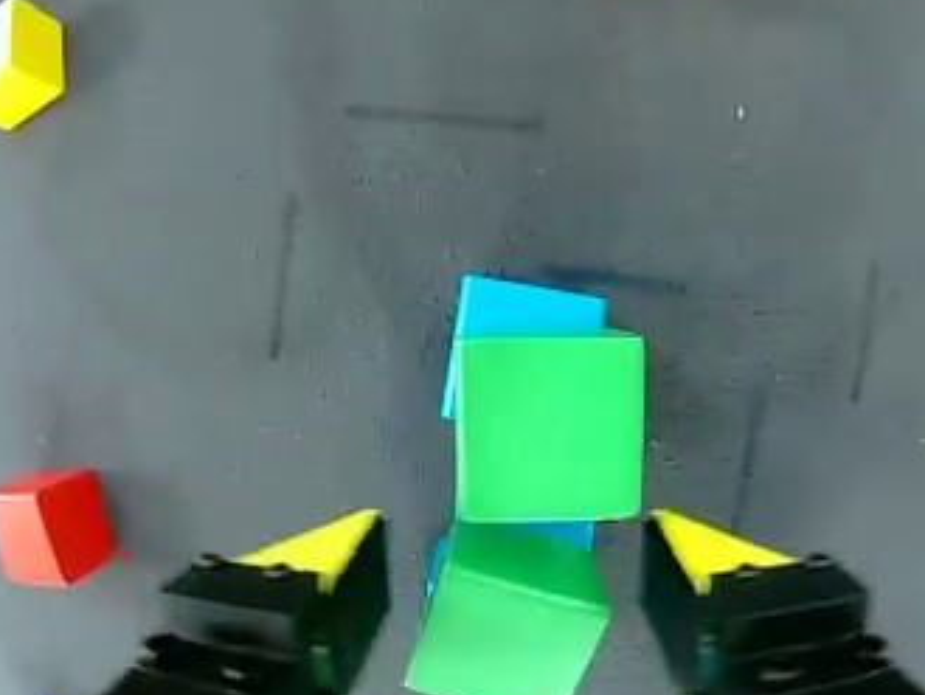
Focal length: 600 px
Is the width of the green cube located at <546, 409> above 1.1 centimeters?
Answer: Yes
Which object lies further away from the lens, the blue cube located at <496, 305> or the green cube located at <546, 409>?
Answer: Of the blue cube located at <496, 305> and the green cube located at <546, 409>, the one farther from the camera is the blue cube.
